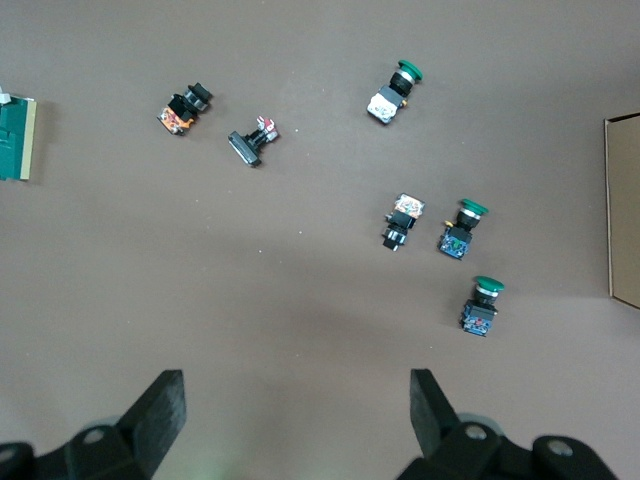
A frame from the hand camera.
The point at (127, 465) is at a depth of 0.09 metres.
The load switch @ (19, 139) is at a depth of 0.58 metres.
The point at (516, 198) is at a depth of 0.53 metres.
The point at (389, 211) is at a depth of 0.55 metres.
The point at (599, 91) is at a depth of 0.50 metres.
The point at (608, 396) is at a depth of 0.56 metres.
The distance from the camera to the point at (584, 441) comes out to 0.57 metres.
In the real scene, the point at (516, 198) and the load switch @ (19, 139) are separated by 0.73 metres, point to point.
